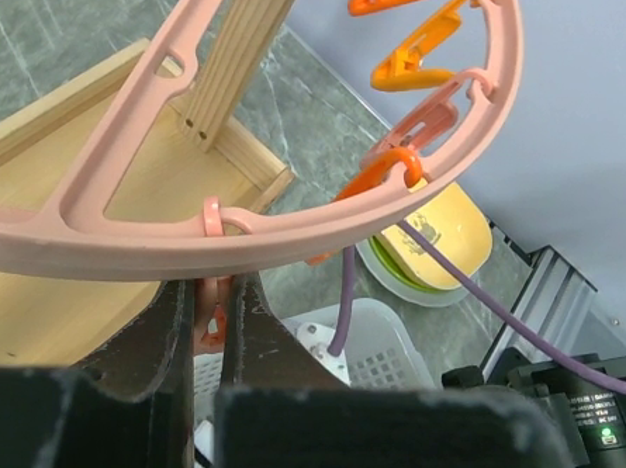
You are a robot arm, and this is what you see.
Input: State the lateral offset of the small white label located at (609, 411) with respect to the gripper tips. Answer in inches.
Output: 8.9in right
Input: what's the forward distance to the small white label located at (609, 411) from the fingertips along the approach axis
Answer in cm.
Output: 3.7cm
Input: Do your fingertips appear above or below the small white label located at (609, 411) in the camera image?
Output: above
